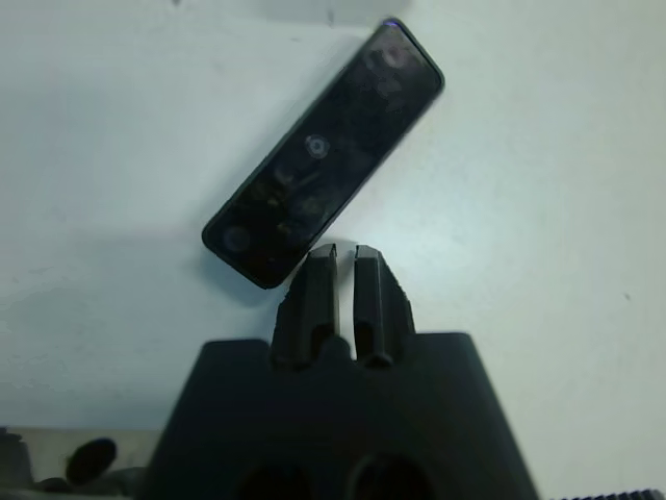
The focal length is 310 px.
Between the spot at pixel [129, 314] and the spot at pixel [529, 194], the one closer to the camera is the spot at pixel [129, 314].
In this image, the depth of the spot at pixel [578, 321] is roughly 15.9 cm.
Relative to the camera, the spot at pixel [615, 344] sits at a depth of 17.0 cm.
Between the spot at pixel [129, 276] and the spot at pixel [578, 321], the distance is 20.3 cm.
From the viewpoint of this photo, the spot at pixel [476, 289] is 14.0 cm away.
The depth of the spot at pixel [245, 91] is 10.2 cm.
